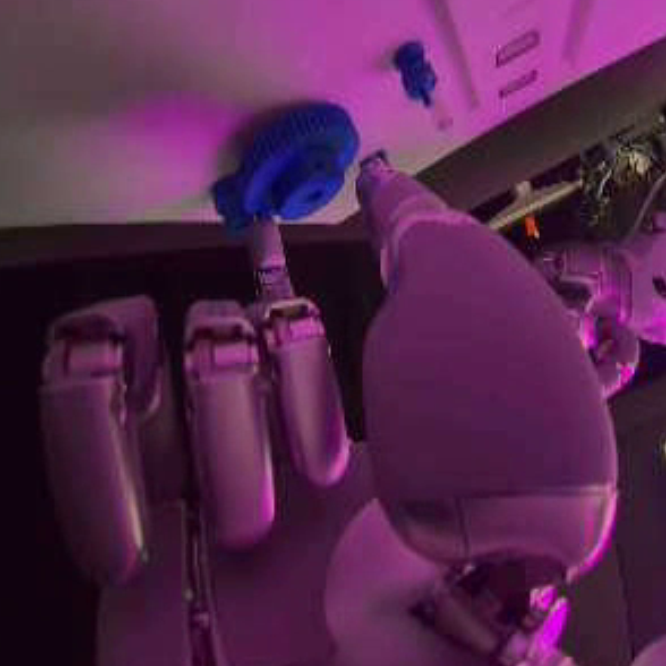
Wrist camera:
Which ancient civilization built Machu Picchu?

The Inca

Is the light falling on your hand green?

No, it's pinkish purple.

i need the depth for point [171, 207]
(in m) A rough figure will do. Leave out the unit.

0.15

Now find how far point [334, 100] is from point [510, 26]. (in m) A rough figure will do. Leave out the unit.

0.08

Need depth of the round blue toothed gear @ [288, 157] from the camera. (in m) A rough figure will do. Leave out the unit.

0.12

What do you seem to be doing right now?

I seem to be picking up or handling a toothed part with my fingers.

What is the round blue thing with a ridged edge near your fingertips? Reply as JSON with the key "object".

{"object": "gear"}

How far does point [245, 66] lie from the point of view of this shot? (in m) A rough figure will do. Leave out the unit.

0.08

